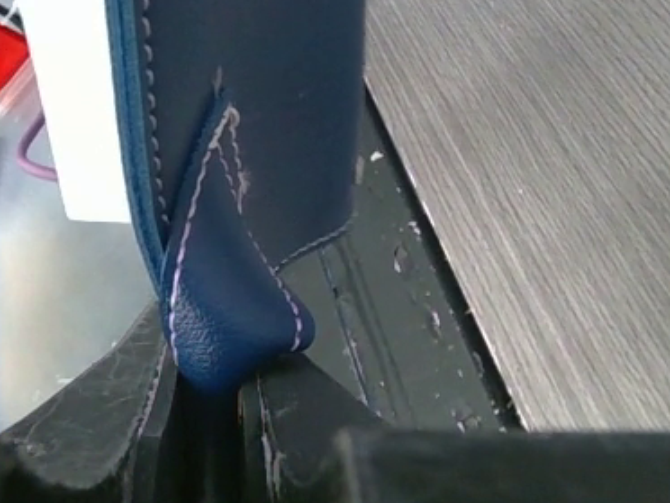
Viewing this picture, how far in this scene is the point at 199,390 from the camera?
99 millimetres

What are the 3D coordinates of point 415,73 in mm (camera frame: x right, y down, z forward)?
(44, -101, 446)

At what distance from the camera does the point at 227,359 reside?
9.9 centimetres

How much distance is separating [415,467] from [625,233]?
13.05 inches

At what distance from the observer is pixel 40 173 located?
2.305ft

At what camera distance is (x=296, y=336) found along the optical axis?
107mm

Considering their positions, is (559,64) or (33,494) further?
(559,64)

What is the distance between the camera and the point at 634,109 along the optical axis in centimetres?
35.7

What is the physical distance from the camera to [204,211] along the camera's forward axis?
9.8cm

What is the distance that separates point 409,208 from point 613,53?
121mm

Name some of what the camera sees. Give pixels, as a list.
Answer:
- white card (45, 9)

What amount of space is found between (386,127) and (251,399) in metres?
0.372

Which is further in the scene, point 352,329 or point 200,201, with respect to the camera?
point 352,329

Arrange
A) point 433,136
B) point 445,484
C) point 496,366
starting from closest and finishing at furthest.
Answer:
1. point 445,484
2. point 496,366
3. point 433,136

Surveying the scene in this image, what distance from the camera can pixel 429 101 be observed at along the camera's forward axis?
1.419ft

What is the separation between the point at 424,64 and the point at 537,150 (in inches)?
3.75

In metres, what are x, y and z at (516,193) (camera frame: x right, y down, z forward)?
(0.084, -0.028, 0.382)

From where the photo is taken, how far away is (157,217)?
0.095m
